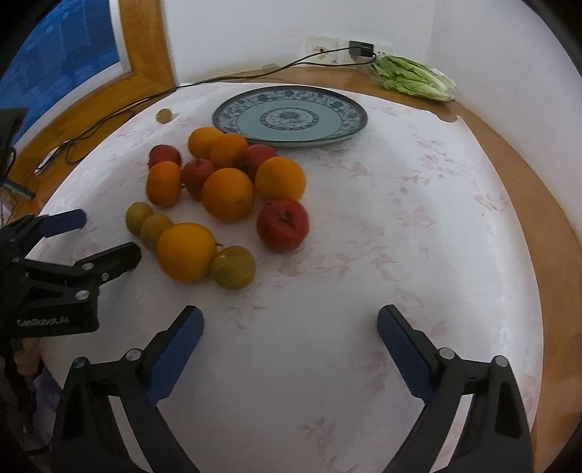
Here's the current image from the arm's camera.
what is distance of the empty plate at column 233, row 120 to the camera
0.226 m
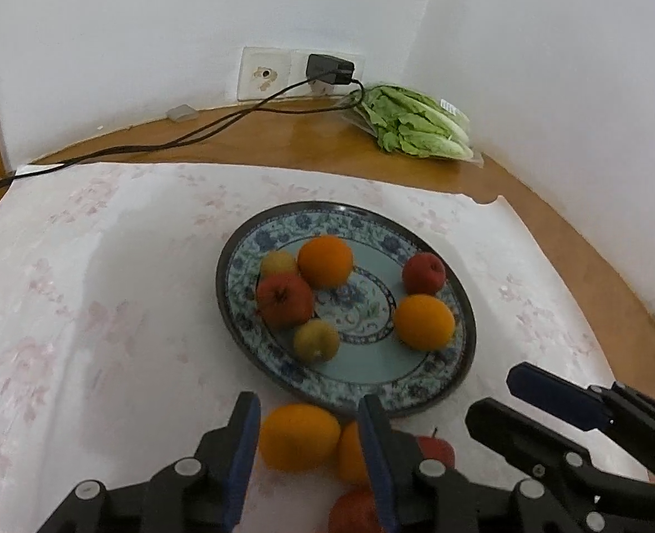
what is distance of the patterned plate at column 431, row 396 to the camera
0.174 m
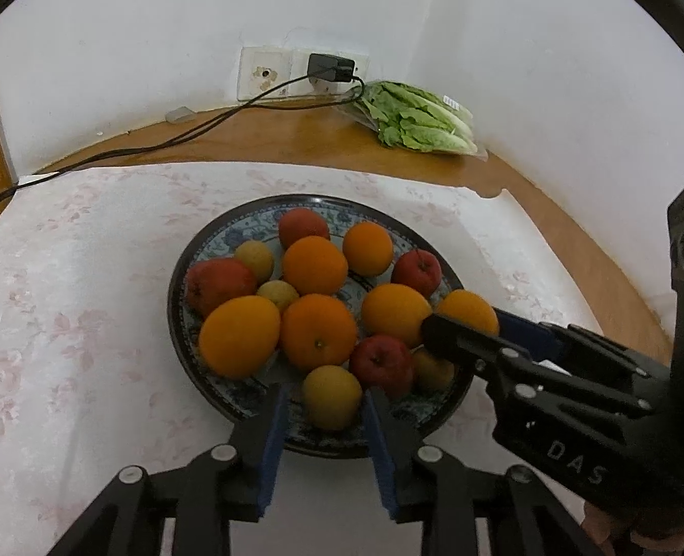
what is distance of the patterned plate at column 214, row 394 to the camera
0.113 m
